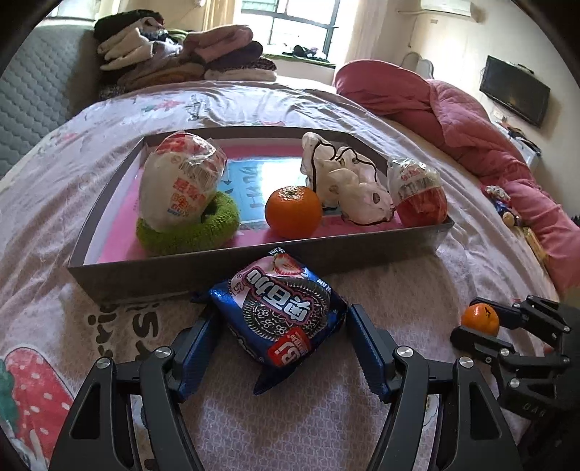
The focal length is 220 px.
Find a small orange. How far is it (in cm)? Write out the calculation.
Position in the image: (293, 210)
Edges: (264, 212), (322, 212)
Size in pixels = 322 − 264 = 58 px
Real size ≈ 4.0 cm
Depth = focal length × real size ÷ size in pixels = 220 × 4.0 ÷ 58 = 15.2 cm
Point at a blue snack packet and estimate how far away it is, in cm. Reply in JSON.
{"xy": [278, 309], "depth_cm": 9.6}
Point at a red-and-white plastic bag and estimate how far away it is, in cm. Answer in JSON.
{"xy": [184, 170], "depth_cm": 11.3}
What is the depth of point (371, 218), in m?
0.168
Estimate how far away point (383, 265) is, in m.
0.162
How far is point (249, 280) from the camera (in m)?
0.104
